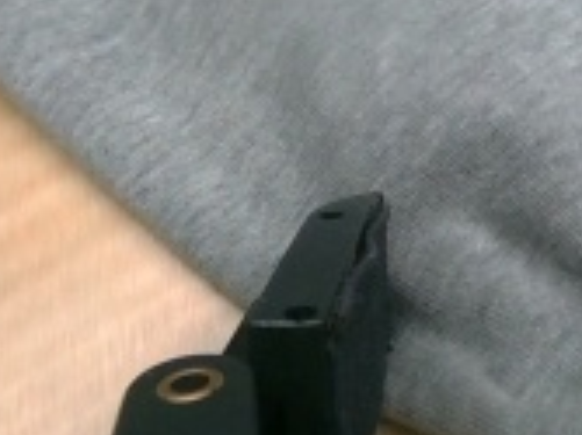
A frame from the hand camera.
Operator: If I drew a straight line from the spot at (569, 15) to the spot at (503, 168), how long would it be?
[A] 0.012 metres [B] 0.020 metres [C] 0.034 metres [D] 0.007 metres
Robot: [C] 0.034 metres
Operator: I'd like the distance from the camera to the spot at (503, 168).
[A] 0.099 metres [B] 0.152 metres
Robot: [A] 0.099 metres
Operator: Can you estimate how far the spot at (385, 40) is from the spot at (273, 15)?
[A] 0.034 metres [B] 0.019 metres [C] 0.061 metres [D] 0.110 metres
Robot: [B] 0.019 metres
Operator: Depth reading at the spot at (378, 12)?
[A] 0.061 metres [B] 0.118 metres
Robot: [B] 0.118 metres
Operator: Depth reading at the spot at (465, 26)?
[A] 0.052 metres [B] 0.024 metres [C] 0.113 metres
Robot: [C] 0.113 metres
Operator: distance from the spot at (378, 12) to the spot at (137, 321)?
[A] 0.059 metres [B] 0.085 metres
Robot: [A] 0.059 metres
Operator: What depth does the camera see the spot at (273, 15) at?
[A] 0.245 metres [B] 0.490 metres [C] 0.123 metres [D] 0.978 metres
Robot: [C] 0.123 metres
